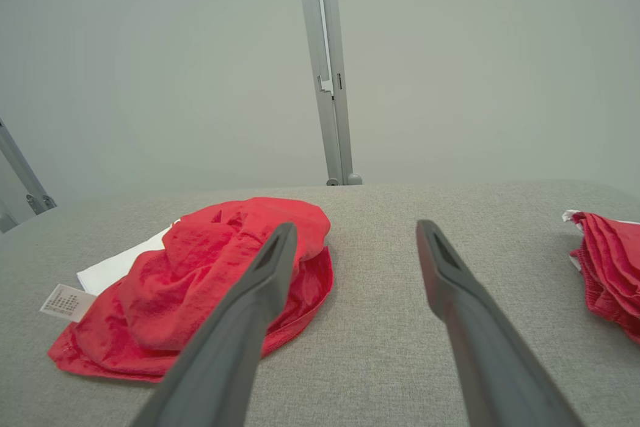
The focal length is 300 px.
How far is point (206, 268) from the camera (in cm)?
24.6
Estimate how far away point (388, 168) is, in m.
0.816
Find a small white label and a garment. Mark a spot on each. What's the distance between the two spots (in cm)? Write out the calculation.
Small white label: pixel (67, 303), depth ≈ 24.8 cm
Garment: pixel (124, 343), depth ≈ 24.6 cm
Offset in the image plane ≈ 6.1 cm
Depth offset = 24.8 − 24.6 = 0.2 cm
Distance = √(offset in the image plane² + depth offset²) = √(6.1² + 0.2²) = 6.1 cm
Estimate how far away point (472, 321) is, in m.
0.072
